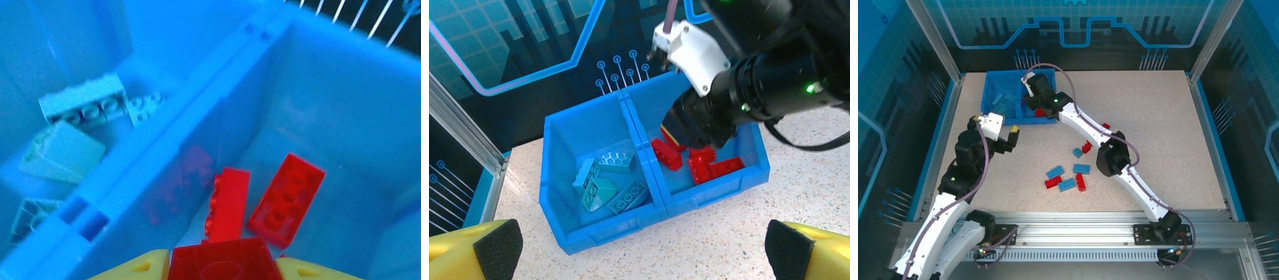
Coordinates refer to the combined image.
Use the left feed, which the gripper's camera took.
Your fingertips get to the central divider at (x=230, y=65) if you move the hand 0 inches to the right, 2 inches up and 4 inches forward.
